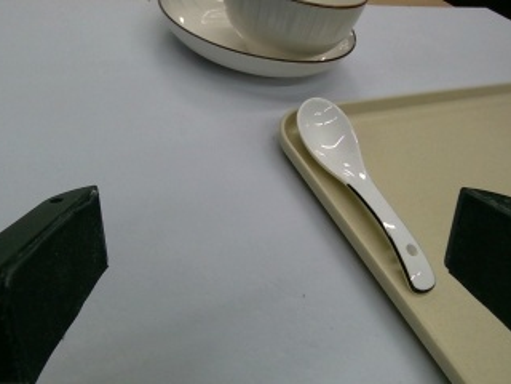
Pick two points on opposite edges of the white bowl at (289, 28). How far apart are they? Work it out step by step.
Actual span ≈ 8.6 cm
Edges: (237, 28), (350, 28)
Span in pixels = 350 - 237 = 113 px
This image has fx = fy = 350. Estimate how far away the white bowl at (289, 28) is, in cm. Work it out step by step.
Depth = focal length * actual span / span in pixels = 350 * 8.6 / 113 = 26.6 cm
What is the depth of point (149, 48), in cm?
29.5
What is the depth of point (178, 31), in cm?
27.0
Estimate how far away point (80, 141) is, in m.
0.209
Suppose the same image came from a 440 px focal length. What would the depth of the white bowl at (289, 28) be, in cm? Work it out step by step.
Depth = focal length * actual span / span in pixels = 440 * 8.6 / 113 = 33.5 cm
